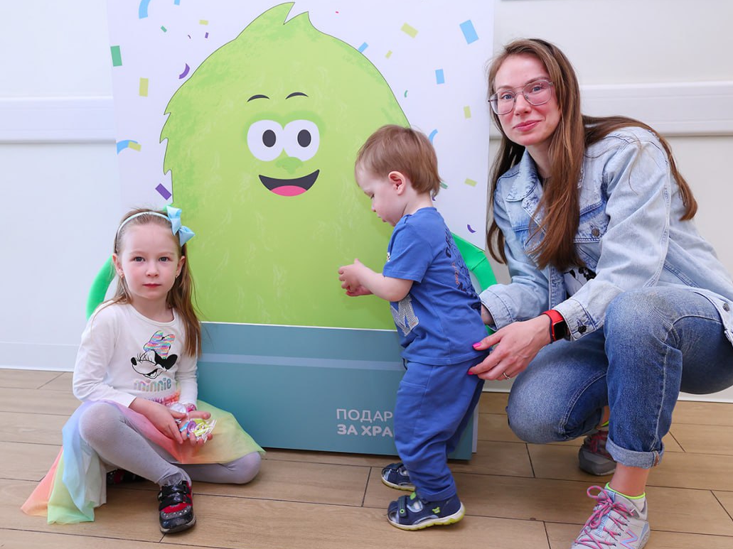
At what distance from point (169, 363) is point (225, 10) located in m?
0.76

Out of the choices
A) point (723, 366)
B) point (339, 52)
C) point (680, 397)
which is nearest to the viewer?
point (723, 366)

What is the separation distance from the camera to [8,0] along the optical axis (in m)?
1.76

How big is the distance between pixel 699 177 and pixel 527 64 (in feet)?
2.30

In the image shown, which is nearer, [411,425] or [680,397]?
[411,425]

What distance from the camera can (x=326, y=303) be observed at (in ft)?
4.48

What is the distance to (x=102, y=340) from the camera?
125 centimetres

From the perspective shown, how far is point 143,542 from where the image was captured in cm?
110

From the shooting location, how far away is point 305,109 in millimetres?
1322

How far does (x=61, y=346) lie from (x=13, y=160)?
0.57 meters

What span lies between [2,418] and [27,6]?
44.0 inches

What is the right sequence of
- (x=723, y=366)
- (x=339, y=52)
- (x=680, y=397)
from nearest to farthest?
(x=723, y=366) → (x=339, y=52) → (x=680, y=397)

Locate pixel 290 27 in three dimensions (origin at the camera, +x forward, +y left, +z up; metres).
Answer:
(1.31, 0.16, 0.51)

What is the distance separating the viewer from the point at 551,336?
42.9 inches

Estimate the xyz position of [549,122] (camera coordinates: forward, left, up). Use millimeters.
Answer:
(1161, -336, 278)

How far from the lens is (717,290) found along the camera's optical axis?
1.13 meters

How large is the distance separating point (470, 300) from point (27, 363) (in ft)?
4.84

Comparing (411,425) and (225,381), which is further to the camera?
(225,381)

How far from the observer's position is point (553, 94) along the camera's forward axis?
114 cm

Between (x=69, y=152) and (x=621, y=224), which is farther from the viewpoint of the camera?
(x=69, y=152)

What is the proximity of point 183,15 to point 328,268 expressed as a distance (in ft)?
2.03

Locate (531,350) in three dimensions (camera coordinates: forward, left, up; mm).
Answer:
(1092, -286, -132)

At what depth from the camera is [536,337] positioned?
108cm
